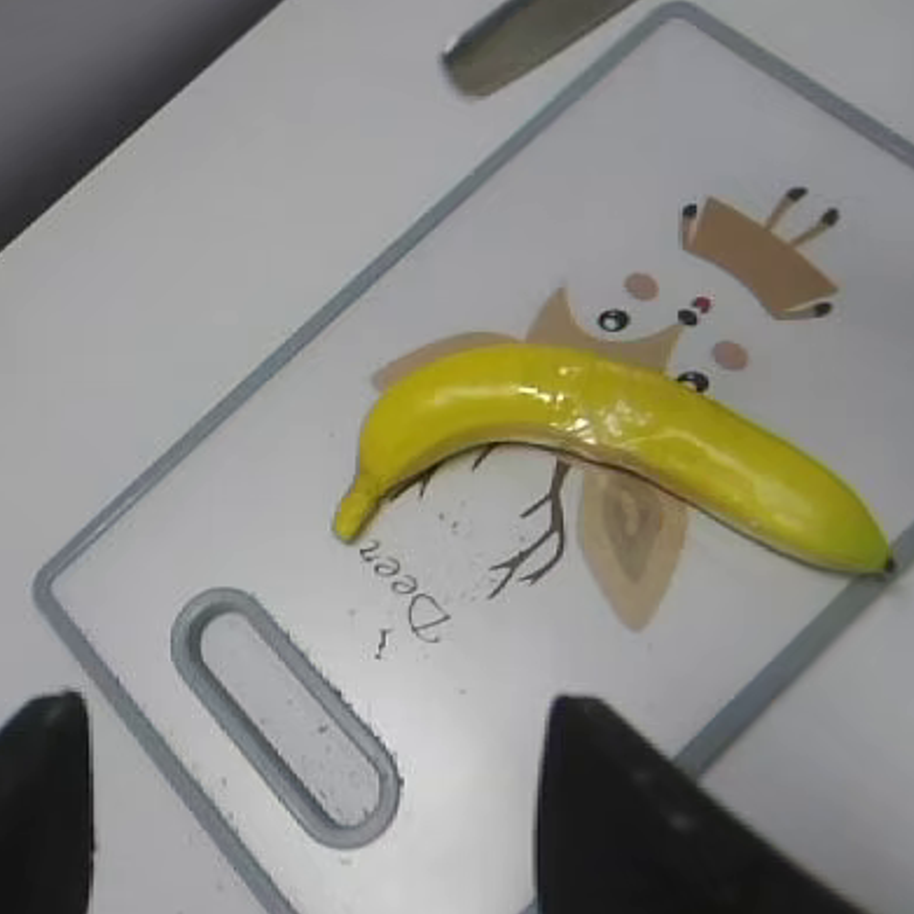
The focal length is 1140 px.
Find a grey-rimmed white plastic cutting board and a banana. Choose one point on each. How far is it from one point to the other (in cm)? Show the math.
Grey-rimmed white plastic cutting board: at (361, 767), depth ~ 42.0 cm
Banana: at (569, 400), depth ~ 40.2 cm
Gap in the image plane ~ 15.1 cm
Depth gap = 42.0 - 40.2 = 1.8 cm
Straight-line distance = sqrt(gap in the image plane**2 + depth gap**2) = sqrt(15.1**2 + 1.8**2) = 15.2 cm
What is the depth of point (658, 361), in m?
0.43
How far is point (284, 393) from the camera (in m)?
0.47
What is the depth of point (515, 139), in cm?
47.4
